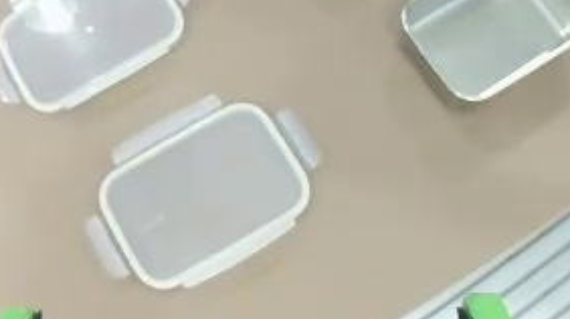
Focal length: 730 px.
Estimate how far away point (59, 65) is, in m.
0.753
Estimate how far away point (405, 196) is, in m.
0.703
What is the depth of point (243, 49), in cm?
75.9
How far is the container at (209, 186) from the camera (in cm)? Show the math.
True span ≈ 23.6 cm
Edges: (98, 254), (304, 130)
Span in pixels = √((304 − 98)² + (254 − 130)²) = 240 px
Distance = focal length × true span ÷ span in pixels = 730 × 23.6 ÷ 240 = 71.8 cm
